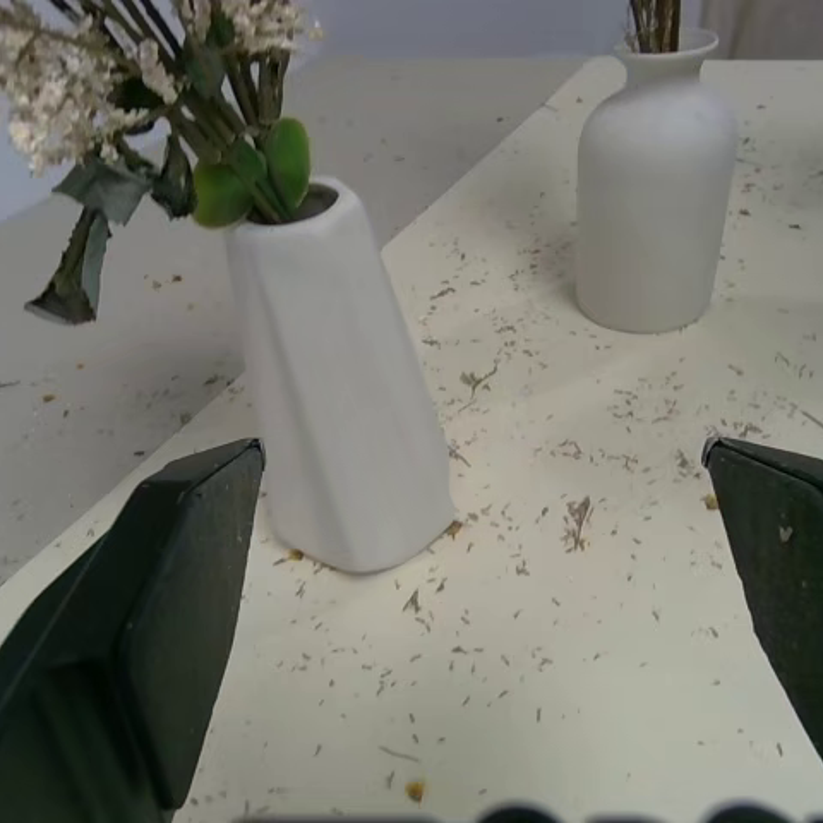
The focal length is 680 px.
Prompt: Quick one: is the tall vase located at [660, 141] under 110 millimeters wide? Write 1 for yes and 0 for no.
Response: 1

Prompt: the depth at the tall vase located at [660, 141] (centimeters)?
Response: 30.1 centimeters

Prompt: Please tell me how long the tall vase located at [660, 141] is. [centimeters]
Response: 13.4 centimeters

